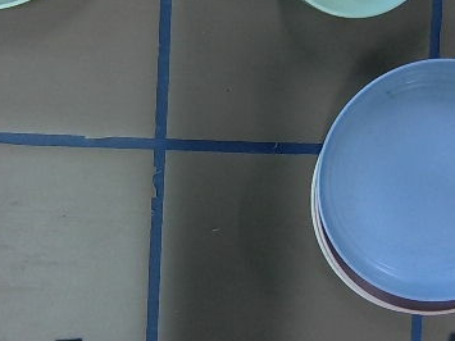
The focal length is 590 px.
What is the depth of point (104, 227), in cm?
51.9
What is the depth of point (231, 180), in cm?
52.8
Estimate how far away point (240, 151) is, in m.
0.527
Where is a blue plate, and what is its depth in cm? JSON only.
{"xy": [441, 154], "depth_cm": 53.1}
